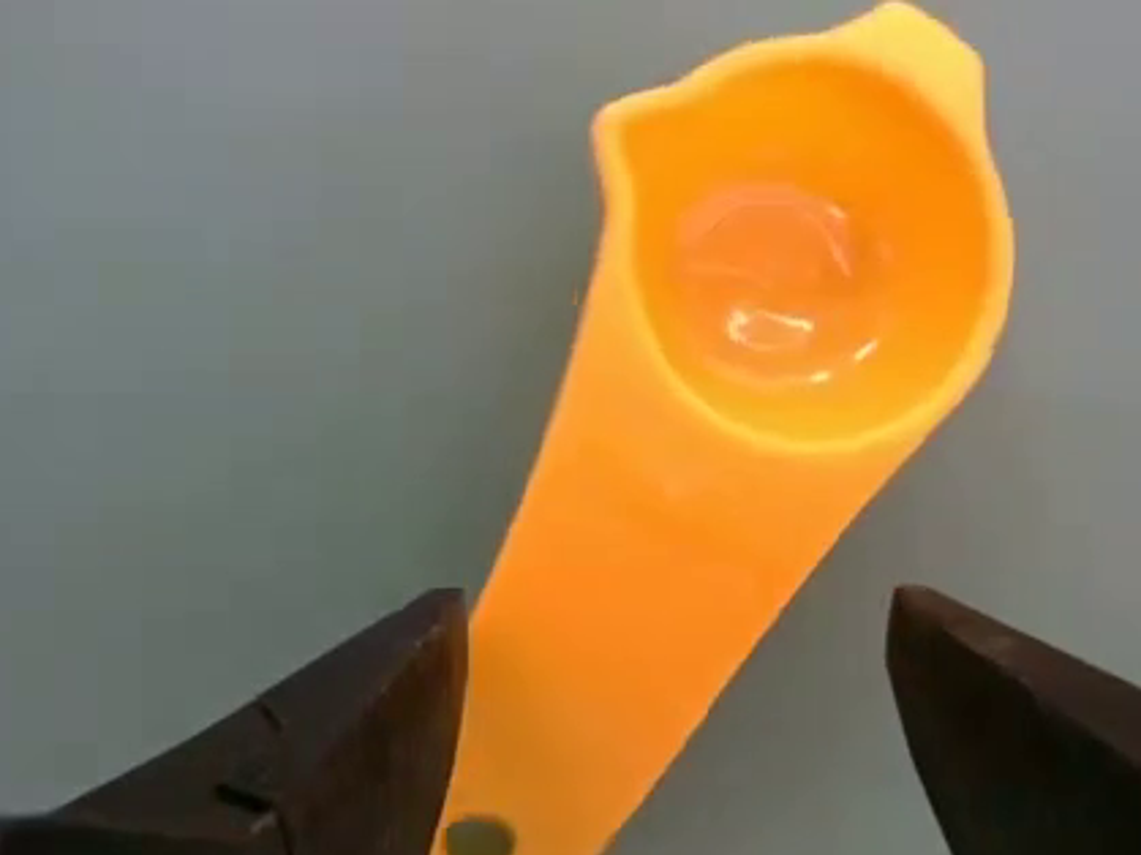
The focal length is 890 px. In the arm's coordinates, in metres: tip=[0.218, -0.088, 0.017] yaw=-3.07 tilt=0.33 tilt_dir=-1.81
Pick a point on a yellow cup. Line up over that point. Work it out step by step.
Yellow cup: at (744, 409)
Where the gripper would land: (695, 638)
Offset right in the image ≈ 0.004 m
Offset up in the image ≈ 0.028 m
Image right, in the arm's axes = (cos(yaw), sin(yaw)) = (cos(-3.07), sin(-3.07)) = (-0.997, -0.072)
Image up, in the arm's axes = (-sin(yaw), cos(yaw)) = (0.072, -0.997)
Move = offset right × image right + offset up × image up = 0.004 × (-0.997, -0.072) + 0.028 × (0.072, -0.997) = (-0.002, -0.028) m
New position = tip + move = (0.218, -0.088) + (-0.002, -0.028) = (0.216, -0.116) m
Distance to move = √((-0.002)² + (-0.028)²) = 0.028 m
Already lined up (within 0.02 m)? 0.028 ≥ 0.02, so no
